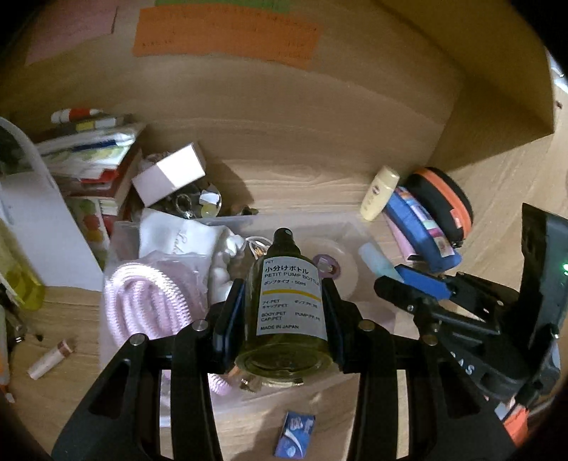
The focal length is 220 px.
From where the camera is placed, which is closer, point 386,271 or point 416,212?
point 386,271

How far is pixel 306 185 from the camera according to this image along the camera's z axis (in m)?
0.34

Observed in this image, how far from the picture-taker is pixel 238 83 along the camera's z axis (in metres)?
0.20

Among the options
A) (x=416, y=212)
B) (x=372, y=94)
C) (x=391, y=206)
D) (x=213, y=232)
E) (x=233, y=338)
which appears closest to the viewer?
(x=233, y=338)

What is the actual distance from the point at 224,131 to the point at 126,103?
0.420 ft

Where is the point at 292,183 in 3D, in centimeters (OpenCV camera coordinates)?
(1.2, -7.1, 32.9)

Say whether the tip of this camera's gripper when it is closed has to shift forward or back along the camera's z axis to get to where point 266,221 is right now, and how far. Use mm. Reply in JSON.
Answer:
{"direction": "forward", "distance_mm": 77}

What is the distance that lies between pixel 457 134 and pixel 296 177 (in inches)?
13.19

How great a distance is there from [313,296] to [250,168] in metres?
0.23

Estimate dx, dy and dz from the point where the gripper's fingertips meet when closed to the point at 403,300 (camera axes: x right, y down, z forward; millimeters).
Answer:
(85, 16, 4)

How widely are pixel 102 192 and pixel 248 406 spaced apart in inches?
8.48

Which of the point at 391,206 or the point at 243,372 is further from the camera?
the point at 391,206

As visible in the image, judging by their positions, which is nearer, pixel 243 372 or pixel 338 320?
pixel 338 320

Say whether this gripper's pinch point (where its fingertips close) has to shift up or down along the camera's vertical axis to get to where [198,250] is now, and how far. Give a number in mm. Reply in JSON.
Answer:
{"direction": "up", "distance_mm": 21}

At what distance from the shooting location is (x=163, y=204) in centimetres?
19.9

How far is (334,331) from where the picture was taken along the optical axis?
0.08 metres

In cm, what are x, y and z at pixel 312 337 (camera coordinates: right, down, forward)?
(1.0, 4.0, 7.4)

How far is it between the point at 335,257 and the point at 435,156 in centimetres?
35.6

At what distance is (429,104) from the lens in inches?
10.86

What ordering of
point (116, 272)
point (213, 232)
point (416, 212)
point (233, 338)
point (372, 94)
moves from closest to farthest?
point (233, 338) < point (116, 272) < point (213, 232) < point (372, 94) < point (416, 212)

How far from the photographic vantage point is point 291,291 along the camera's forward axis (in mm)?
87

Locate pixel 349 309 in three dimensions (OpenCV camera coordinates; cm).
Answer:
(2.9, 3.5, 8.8)

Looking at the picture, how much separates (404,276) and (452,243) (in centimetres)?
23.0

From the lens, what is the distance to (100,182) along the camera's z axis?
12.1 cm

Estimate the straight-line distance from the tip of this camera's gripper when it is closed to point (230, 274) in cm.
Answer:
5.3

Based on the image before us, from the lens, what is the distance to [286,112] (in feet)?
0.80

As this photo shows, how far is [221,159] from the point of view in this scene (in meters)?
0.26
